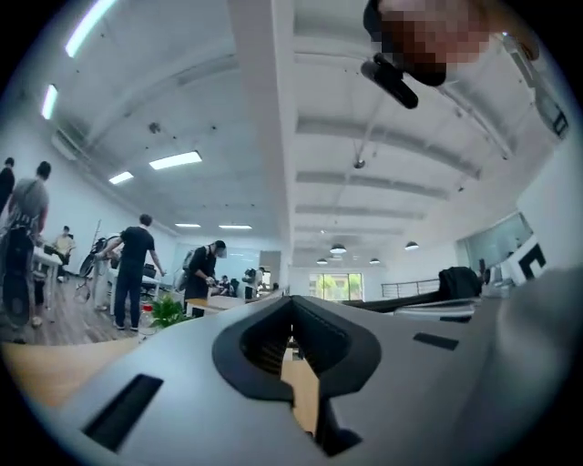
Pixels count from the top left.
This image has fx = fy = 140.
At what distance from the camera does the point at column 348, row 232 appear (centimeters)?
624.0 centimeters
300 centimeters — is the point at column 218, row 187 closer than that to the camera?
no
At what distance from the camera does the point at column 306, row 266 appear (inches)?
303.3 inches
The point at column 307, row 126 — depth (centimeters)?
221.4 centimeters
